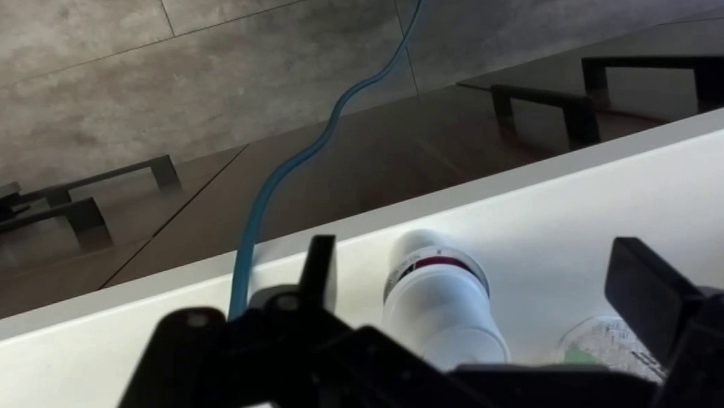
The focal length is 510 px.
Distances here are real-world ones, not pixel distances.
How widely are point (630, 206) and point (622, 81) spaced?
11.34 inches

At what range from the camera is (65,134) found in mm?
1119

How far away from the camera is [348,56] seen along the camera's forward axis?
1.089m

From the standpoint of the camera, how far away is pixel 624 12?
3.530 feet

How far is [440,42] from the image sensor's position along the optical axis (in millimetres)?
1077

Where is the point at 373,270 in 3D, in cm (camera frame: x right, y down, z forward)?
(0.6, 3.6, 27.8)

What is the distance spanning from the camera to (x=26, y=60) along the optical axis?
1072 millimetres

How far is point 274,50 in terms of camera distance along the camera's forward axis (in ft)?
3.558

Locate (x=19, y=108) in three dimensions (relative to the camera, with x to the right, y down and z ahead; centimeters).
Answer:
(-73.0, -20.5, 109.8)

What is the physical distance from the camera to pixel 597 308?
292mm

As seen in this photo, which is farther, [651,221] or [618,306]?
[651,221]

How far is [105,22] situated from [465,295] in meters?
1.105

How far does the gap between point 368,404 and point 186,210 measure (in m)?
0.516

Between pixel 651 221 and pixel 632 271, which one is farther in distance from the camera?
pixel 651 221

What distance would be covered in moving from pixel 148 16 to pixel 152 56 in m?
0.080

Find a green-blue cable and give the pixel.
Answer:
(316,146)

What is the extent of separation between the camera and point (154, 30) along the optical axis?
106.7 centimetres

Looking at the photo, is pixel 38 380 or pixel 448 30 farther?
pixel 448 30
